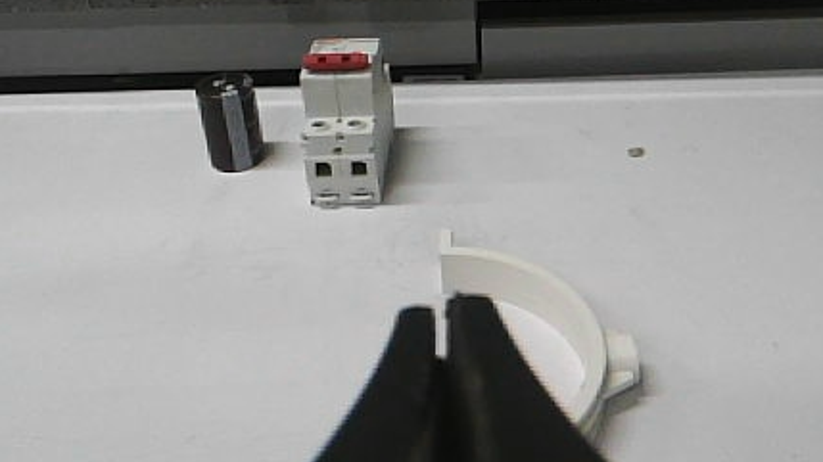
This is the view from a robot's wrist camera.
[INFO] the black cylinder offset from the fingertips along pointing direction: 36.2 cm.
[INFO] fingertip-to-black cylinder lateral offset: 11.4 cm left.
